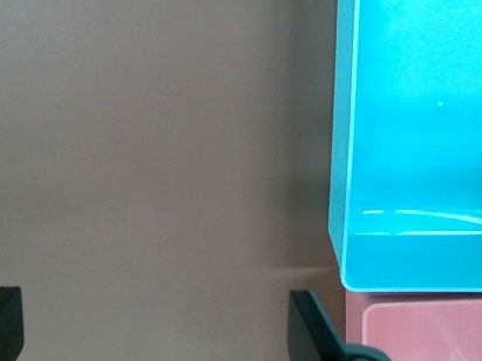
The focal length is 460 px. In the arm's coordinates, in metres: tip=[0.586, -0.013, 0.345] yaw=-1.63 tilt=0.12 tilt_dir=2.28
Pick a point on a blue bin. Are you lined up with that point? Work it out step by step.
Blue bin: at (446, 183)
Where the gripper would land: (202, 128)
Error right in the picture ≈ 0.267 m
Error up in the picture ≈ -0.062 m
Picture right, in the arm's axes = (cos(yaw), sin(yaw)) = (cos(-1.63), sin(-1.63)) = (-0.059, -0.998)
Picture up, in the arm's axes = (-sin(yaw), cos(yaw)) = (0.998, -0.059)
Move = error right * picture right + error up * picture up = 0.267 * (-0.059, -0.998) + (-0.062) * (0.998, -0.059) = (-0.078, -0.263) m
Target = tip + move = (0.586, -0.013) + (-0.078, -0.263) = (0.508, -0.276) m
Length of the move = sqrt((-0.078)^2 + (-0.263)^2) = 0.274 m
Lined up (within 0.02 m)? 0.274 >= 0.02, so no
